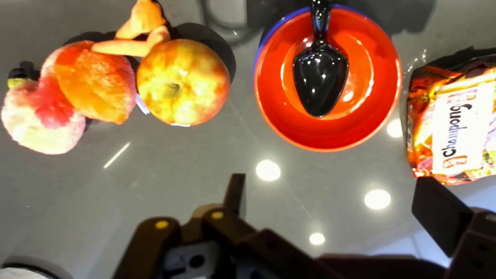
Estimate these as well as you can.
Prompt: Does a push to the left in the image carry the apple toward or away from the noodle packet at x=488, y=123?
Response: away from

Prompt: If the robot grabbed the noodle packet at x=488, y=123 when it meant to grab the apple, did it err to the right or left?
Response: right

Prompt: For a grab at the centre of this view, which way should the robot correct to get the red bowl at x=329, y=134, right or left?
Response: right

